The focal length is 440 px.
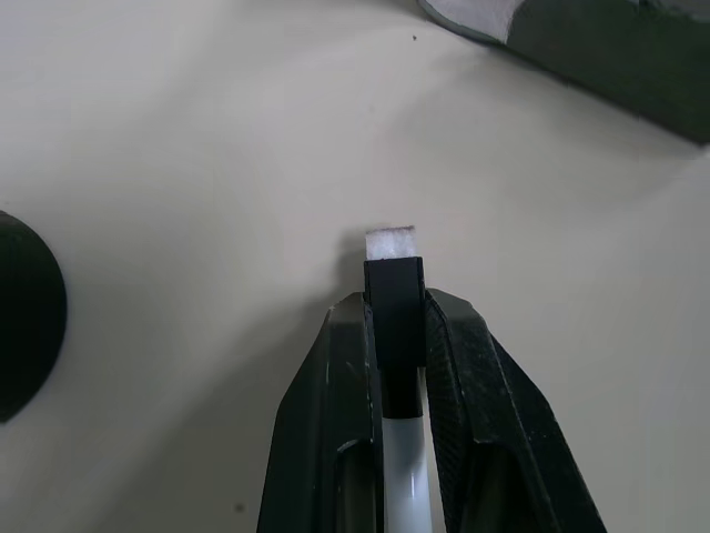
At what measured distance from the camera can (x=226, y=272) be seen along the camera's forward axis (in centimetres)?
11.2

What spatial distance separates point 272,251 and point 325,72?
0.053m

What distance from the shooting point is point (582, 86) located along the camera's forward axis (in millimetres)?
114

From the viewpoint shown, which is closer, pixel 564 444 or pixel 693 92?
pixel 564 444

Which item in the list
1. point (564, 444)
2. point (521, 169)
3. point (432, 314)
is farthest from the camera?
point (521, 169)

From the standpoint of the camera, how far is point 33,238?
0.388 ft

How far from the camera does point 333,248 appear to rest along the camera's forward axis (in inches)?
4.35

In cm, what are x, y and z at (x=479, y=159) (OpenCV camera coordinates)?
(3.2, -2.8, 11.3)

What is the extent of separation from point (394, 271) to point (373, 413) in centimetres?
4.0

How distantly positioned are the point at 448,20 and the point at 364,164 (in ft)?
0.160

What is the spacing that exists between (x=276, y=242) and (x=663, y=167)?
9.8 centimetres

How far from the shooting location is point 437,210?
0.361ft

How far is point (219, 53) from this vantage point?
4.99 inches

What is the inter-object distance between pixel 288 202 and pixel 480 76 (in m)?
0.062

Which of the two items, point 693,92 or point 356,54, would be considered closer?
point 693,92

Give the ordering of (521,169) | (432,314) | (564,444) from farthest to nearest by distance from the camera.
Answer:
(521,169) > (432,314) > (564,444)

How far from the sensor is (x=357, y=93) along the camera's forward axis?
0.120 m

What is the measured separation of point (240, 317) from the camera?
0.357 feet

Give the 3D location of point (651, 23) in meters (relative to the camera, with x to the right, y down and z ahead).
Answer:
(0.061, -0.050, 0.089)

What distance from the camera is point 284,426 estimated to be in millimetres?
64

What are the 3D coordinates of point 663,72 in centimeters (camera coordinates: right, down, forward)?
(6.9, -4.3, 9.6)

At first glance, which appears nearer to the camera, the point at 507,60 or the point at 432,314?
the point at 432,314

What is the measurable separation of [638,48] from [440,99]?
0.045 m
